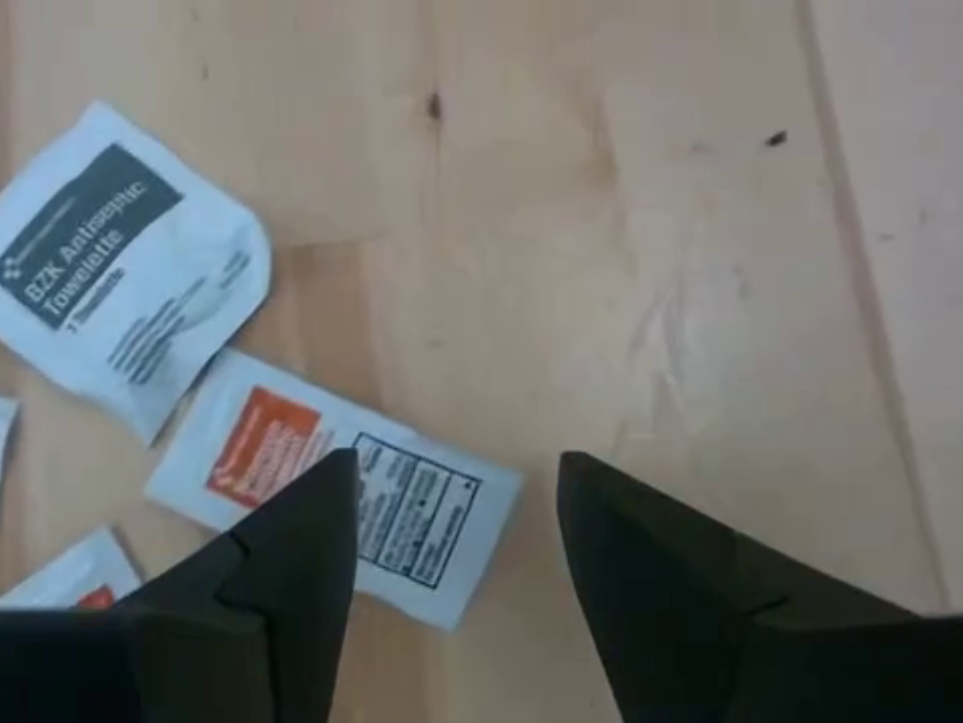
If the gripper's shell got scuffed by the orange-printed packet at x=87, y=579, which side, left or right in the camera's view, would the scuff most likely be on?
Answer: Left
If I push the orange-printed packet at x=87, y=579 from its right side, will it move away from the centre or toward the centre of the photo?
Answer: Away from the centre
